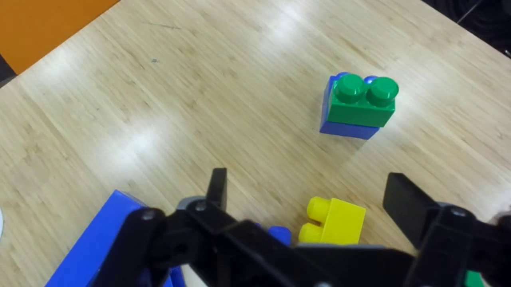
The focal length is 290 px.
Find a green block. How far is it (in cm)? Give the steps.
Position in the image: (362, 104)
Opposite edges: (330, 96), (394, 103)
Apparent span = √((394 - 330)² + (103 - 96)²) = 64 px
Actual span ≈ 6.4 cm
Distance = focal length × actual span / apparent span = 290 × 6.4 / 64 = 29.0 cm
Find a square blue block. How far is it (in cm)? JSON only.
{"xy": [345, 130], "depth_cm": 35.3}
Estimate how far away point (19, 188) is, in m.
0.365
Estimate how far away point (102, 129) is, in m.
0.386
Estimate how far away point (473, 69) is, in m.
0.393
